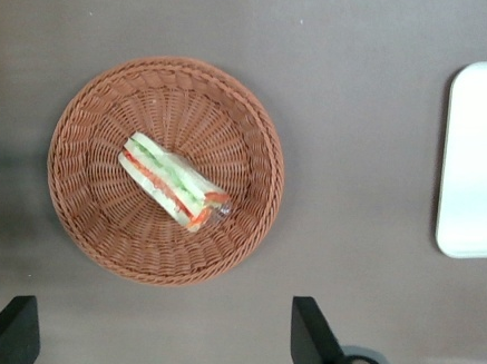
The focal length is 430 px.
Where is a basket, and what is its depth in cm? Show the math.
Position in the image: (183, 102)
Edges: (48, 171), (282, 171)
Apparent size = 282 - 48 = 234 px
True size ≈ 28.9 cm
Depth = focal length * true size / apparent size = 430 * 28.9 / 234 = 53.1 cm
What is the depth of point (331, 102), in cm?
56.8
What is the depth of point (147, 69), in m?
0.505
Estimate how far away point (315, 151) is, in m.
0.583
